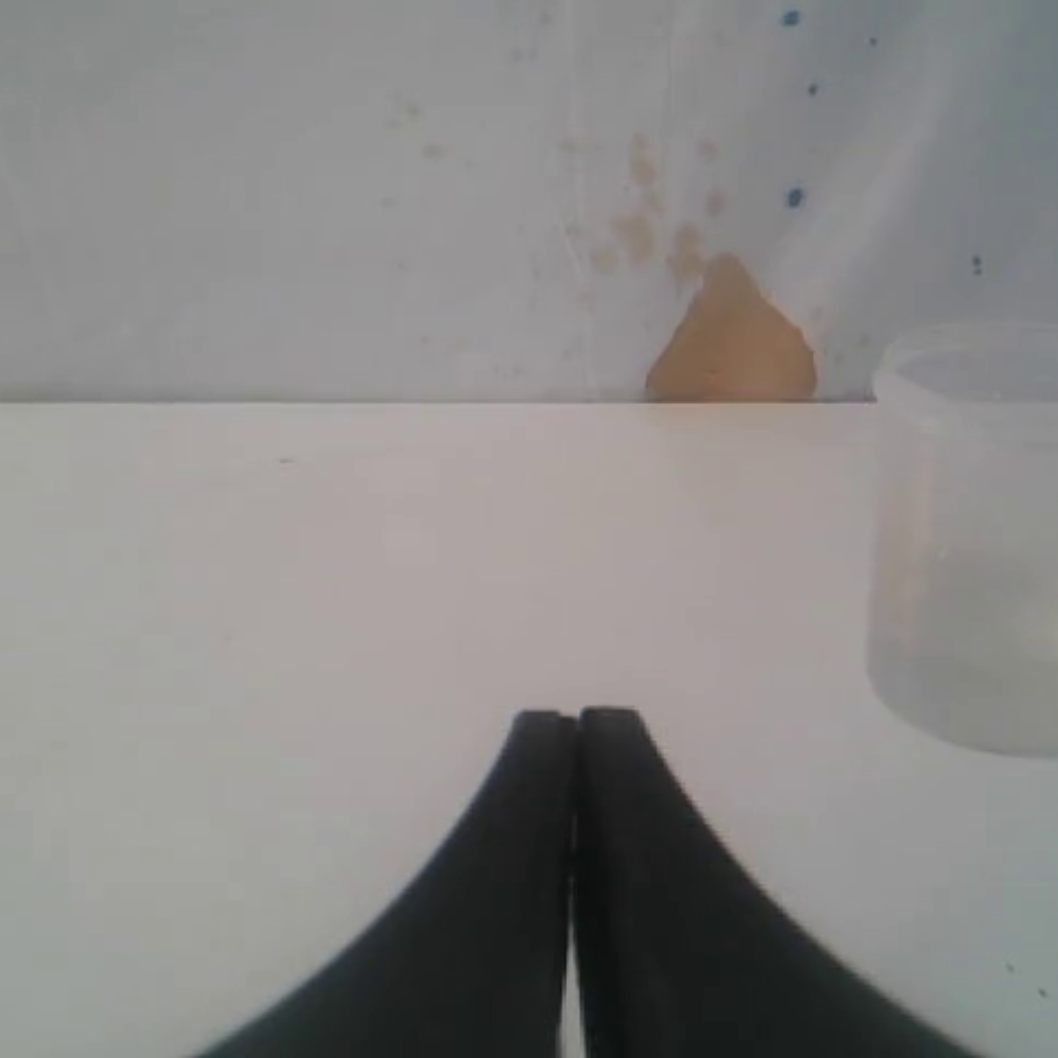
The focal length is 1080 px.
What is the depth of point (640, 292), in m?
0.682
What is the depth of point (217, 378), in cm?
73.2
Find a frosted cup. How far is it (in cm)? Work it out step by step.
Position in the image: (1006, 543)
Endpoints: (947, 740), (1042, 325)
Apparent span = √((1042 − 947)² + (740 − 325)²) = 426 px
Real span ≈ 15.8 cm
Depth = focal length × real span ÷ apparent span = 1080 × 15.8 ÷ 426 = 40.1 cm
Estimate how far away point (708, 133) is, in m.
0.634
